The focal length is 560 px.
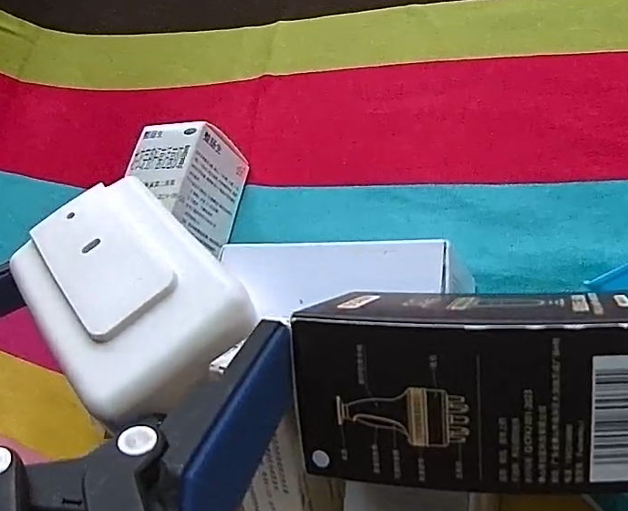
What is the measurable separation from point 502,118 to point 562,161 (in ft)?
0.11

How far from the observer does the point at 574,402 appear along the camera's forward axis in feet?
0.31

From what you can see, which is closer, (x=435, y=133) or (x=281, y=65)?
(x=435, y=133)

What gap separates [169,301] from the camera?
0.528 feet

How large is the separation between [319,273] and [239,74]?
0.17 meters

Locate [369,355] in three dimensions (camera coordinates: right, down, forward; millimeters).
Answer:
(11, 20, 113)

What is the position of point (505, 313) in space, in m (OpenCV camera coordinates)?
(0.039, 0.012, 0.110)

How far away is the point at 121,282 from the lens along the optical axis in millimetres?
165

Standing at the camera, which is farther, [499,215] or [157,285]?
[499,215]

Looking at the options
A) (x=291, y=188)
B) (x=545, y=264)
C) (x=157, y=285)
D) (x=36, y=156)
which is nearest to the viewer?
(x=157, y=285)

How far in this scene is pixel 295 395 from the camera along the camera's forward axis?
12.2 cm

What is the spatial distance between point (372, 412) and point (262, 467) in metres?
0.05

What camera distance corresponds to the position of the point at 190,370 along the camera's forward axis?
0.507ft

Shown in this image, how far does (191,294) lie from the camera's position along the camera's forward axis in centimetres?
16.1

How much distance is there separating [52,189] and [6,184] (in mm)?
39

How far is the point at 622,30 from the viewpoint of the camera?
0.21 meters

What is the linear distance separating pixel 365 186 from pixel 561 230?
8.4 centimetres

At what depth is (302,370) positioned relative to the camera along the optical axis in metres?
0.12

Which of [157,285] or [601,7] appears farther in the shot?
[601,7]

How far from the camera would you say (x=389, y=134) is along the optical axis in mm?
239

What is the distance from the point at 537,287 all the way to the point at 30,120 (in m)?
0.33

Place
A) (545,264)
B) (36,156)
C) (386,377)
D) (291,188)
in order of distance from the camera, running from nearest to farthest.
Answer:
1. (386,377)
2. (545,264)
3. (291,188)
4. (36,156)

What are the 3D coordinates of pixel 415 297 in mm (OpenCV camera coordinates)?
(24, 10, 136)
